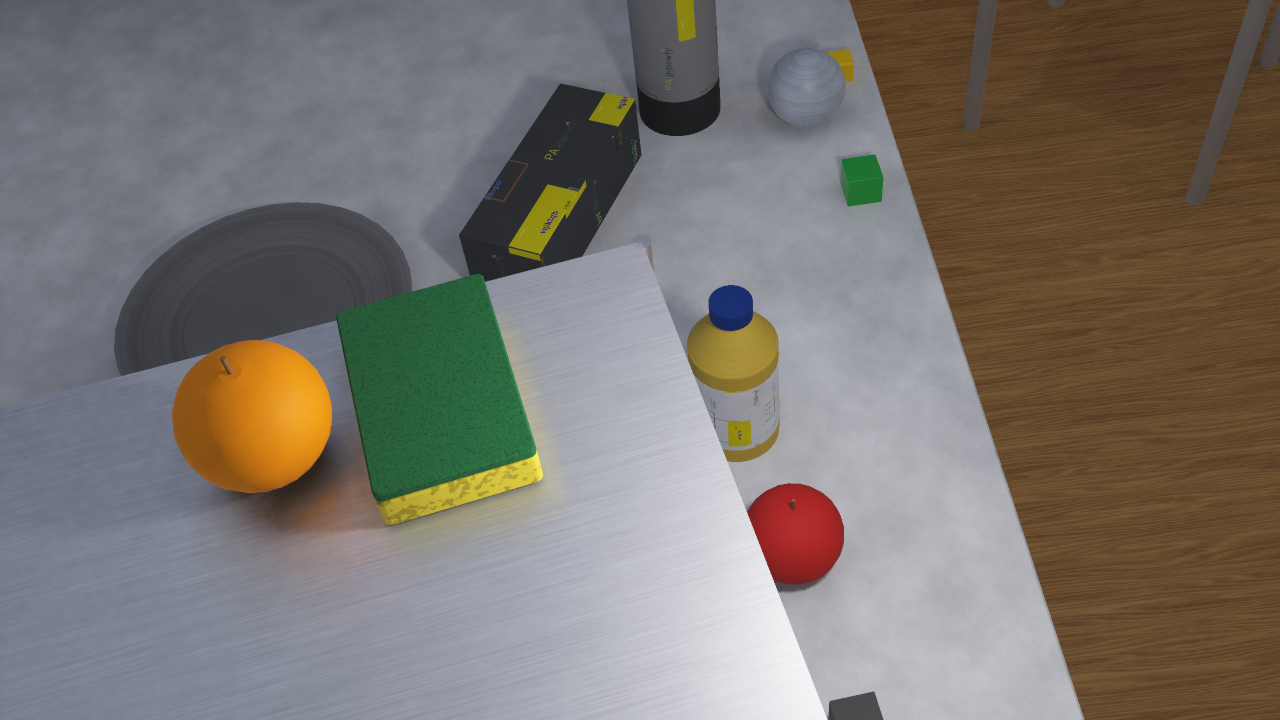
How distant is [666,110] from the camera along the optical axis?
47.02 inches

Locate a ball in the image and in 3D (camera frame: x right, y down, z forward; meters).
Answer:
(806,87), at (0.145, -0.237, 1.156)

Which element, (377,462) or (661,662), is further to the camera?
(377,462)

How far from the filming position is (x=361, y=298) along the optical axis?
3.654 feet

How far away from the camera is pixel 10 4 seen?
1442mm

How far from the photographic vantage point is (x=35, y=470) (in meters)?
0.638

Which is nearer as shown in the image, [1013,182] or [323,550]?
[323,550]

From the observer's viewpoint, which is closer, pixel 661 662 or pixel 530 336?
pixel 661 662

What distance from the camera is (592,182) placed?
1.109 meters

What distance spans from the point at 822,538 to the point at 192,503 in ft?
1.383

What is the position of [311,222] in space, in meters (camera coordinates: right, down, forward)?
(-0.289, -0.121, 1.166)

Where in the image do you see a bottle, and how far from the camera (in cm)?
[737,373], 90.6 cm

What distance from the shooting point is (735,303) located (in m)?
0.892

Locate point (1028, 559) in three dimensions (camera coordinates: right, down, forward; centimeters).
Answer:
(26.8, 13.8, 91.4)

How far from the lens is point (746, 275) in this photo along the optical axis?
110.1cm

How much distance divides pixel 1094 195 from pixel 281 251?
4.716ft

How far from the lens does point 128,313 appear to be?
43.74 inches

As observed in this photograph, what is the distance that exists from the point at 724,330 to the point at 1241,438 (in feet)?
3.965

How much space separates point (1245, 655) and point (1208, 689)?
0.070 meters
